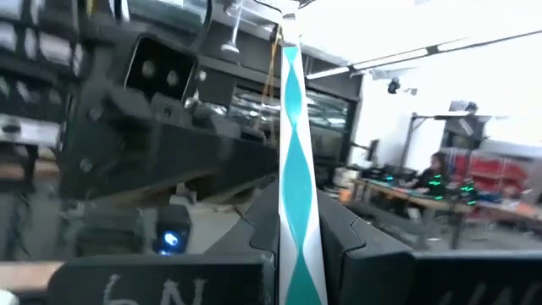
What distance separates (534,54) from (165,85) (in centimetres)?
445.5

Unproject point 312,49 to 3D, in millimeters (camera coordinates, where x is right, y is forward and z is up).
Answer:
(676, 4219, 1547)

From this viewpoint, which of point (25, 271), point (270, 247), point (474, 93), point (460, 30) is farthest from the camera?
point (474, 93)

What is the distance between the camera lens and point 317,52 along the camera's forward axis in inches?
168.10

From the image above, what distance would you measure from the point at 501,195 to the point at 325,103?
343.0 cm

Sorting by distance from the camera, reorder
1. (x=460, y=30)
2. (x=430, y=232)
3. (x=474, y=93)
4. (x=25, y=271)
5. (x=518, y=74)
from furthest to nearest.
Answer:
(x=474, y=93)
(x=518, y=74)
(x=430, y=232)
(x=460, y=30)
(x=25, y=271)

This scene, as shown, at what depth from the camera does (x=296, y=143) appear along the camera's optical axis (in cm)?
9.0

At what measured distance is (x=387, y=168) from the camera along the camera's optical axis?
12.434 ft

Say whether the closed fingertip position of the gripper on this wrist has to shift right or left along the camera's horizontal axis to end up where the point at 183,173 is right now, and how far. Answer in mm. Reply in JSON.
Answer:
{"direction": "left", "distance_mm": 47}

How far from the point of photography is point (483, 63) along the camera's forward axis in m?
3.651

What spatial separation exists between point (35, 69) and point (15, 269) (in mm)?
559

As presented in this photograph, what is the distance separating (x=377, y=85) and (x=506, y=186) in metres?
2.853

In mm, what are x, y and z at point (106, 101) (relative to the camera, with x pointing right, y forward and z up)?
(-77, 130, 23)

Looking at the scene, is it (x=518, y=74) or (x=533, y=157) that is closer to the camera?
(x=518, y=74)

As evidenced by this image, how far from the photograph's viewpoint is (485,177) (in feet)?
15.822

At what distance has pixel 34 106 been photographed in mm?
130

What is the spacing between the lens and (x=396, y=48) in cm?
318.9

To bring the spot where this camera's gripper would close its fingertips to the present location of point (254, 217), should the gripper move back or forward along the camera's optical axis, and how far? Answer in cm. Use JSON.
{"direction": "back", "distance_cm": 3.4}

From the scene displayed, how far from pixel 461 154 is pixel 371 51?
1.814 m

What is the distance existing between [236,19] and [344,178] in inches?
131.13

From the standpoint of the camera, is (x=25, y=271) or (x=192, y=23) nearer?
(x=25, y=271)

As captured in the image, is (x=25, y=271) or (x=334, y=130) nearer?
(x=25, y=271)

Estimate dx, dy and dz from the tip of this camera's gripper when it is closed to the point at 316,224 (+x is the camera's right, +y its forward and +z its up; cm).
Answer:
(0.3, -3.1, -0.3)

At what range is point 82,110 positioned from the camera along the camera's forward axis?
4.86 inches

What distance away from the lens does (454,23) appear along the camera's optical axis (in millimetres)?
2443

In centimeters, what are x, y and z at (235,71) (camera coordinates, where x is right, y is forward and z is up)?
(-50.7, 411.3, 117.6)

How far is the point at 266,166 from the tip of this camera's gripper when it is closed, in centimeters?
3.4
